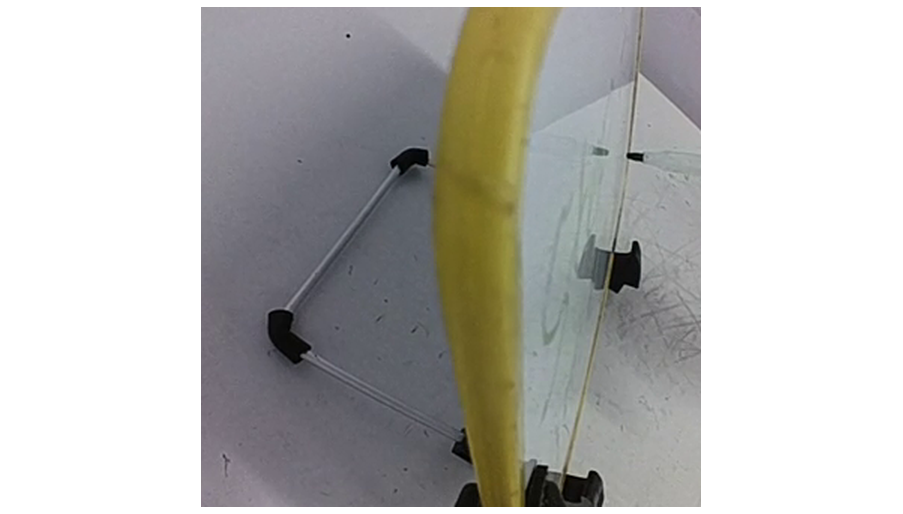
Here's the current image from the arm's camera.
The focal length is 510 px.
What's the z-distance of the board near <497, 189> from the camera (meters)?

approximately 0.039 m

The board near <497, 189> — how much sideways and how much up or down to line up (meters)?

left by 0.002 m, up by 0.074 m

